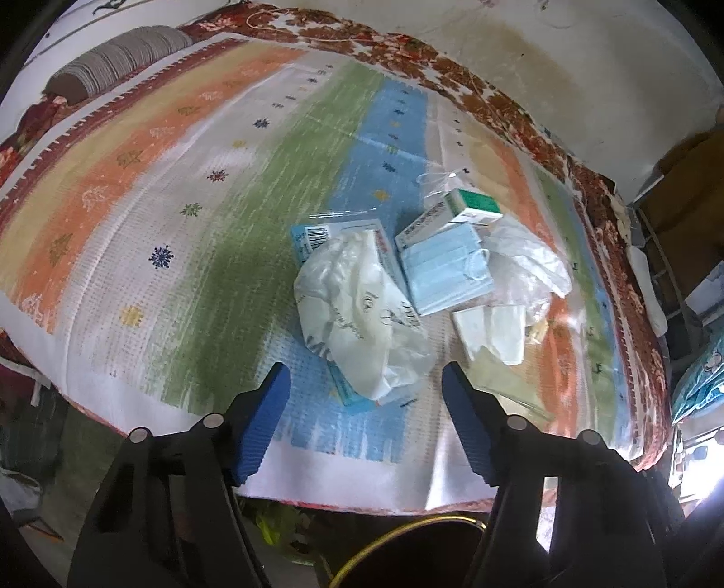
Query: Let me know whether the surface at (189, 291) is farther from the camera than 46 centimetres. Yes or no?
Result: no
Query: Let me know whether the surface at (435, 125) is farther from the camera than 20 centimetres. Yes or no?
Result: yes
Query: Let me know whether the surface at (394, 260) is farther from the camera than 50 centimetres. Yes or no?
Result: no
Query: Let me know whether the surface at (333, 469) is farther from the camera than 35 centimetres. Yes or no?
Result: no
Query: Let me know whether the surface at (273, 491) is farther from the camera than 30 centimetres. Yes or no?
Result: no
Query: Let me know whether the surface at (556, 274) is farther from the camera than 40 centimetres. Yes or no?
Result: no
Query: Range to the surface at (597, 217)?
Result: 77.5 centimetres
